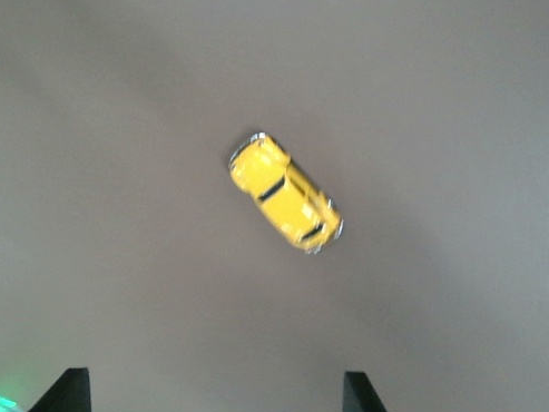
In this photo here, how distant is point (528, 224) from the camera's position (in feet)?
1.204

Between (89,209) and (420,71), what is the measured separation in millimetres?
310

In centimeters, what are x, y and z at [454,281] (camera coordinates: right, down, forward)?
(16.0, 6.7, 39.0)

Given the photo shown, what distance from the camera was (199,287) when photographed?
41.6cm

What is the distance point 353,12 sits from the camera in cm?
32.6

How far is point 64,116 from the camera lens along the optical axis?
370 mm

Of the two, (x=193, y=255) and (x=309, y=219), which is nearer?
(x=309, y=219)

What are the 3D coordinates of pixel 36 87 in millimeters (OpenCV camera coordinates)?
(-207, -103, 364)

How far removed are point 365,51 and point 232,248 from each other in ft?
0.660

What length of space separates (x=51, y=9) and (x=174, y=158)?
0.502 ft

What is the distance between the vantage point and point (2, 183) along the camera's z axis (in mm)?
397

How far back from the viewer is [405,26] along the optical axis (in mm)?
326

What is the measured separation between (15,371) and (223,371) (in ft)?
0.829

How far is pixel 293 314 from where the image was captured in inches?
16.41

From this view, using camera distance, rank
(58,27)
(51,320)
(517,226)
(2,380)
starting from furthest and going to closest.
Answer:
(2,380), (51,320), (517,226), (58,27)

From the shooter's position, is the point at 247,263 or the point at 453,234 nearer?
the point at 453,234

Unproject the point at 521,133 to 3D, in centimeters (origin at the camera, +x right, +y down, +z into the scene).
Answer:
(19.0, -5.6, 34.4)

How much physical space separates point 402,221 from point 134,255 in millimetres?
251

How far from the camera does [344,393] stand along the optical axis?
0.145m

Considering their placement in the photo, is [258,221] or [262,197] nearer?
[262,197]

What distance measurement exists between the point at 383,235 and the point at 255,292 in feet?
0.429

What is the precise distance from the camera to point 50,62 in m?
0.356

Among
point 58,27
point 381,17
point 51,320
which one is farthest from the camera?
point 51,320
